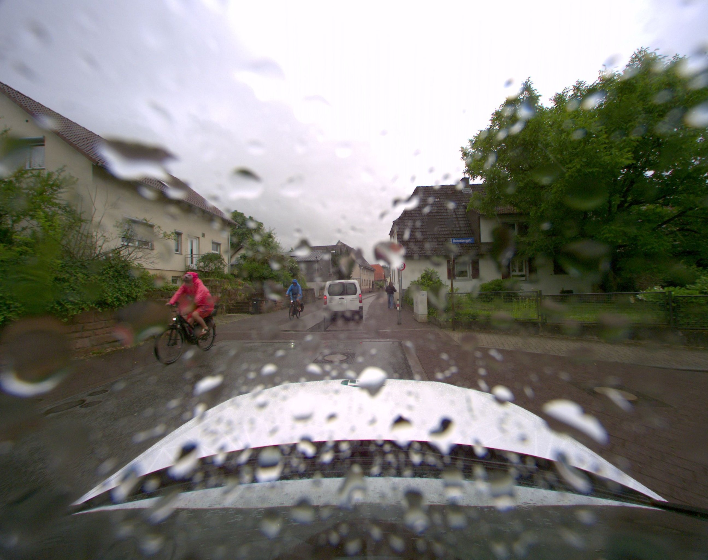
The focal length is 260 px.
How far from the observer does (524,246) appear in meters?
15.7

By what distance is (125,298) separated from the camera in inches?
264

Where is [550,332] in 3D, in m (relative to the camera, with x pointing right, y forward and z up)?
(5.30, 7.33, -1.49)

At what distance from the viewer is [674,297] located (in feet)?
21.6

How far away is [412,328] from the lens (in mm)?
8124

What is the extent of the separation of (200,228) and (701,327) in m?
22.0

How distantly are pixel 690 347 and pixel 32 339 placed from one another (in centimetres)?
1349

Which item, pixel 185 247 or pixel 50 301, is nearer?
pixel 50 301

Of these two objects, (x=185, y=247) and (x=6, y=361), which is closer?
(x=6, y=361)

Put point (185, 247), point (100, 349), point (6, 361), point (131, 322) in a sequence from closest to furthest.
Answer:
point (6, 361), point (100, 349), point (131, 322), point (185, 247)

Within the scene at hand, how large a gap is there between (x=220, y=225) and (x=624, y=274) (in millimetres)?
25846

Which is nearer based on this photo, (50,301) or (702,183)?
(50,301)

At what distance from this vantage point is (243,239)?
7755 cm

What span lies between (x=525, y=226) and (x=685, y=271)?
7.94 metres

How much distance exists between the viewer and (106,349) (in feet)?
19.4

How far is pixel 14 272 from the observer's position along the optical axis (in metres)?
4.66

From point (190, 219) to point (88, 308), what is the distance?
12252 millimetres

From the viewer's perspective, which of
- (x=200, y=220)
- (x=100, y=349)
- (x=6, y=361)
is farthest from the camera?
(x=200, y=220)

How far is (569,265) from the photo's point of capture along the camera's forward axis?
14859mm

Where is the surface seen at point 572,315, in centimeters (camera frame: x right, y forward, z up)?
(701, 870, -121)

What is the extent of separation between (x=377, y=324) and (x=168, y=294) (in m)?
6.73

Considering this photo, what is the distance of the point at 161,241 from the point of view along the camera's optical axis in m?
14.1

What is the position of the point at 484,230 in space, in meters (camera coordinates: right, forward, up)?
(8.48, 17.83, 3.16)
